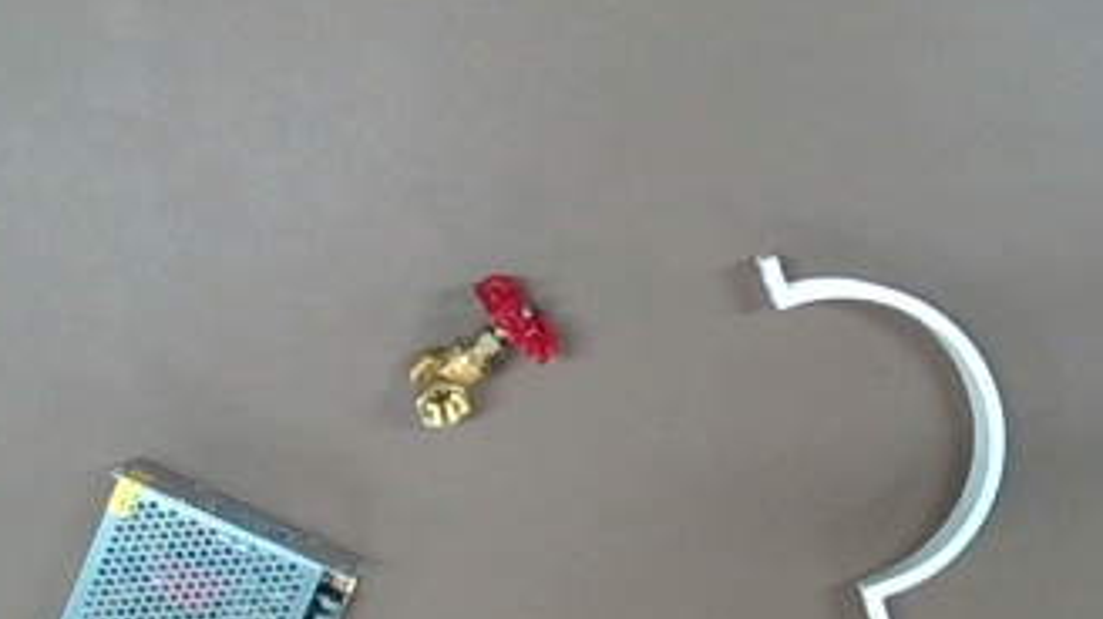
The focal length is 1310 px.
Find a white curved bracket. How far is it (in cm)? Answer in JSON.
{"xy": [788, 294], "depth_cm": 63.3}
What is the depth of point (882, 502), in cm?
67.0
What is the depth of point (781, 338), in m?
0.66
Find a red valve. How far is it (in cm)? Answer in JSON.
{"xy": [526, 328], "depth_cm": 61.8}
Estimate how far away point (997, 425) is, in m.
0.64
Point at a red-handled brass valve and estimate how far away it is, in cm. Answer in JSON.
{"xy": [445, 371], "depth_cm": 63.7}
